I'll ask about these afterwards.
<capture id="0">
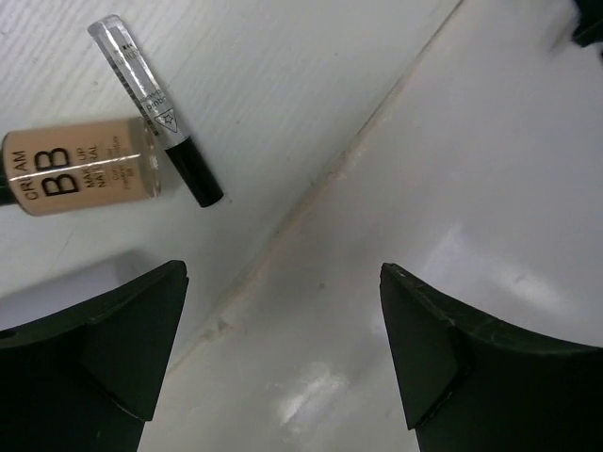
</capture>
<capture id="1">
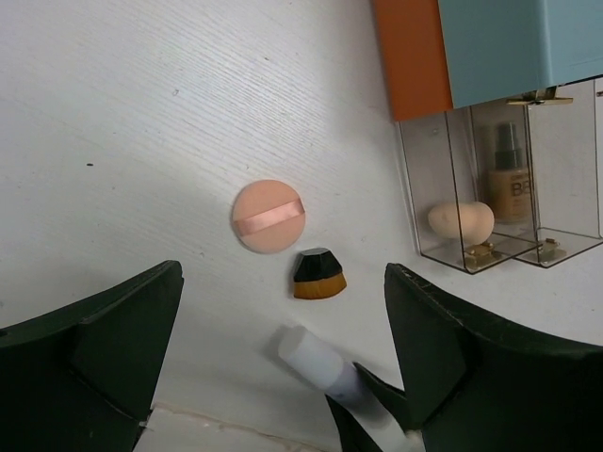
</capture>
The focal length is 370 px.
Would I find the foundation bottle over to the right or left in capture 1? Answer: Right.
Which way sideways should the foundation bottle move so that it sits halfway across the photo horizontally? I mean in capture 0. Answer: Right.
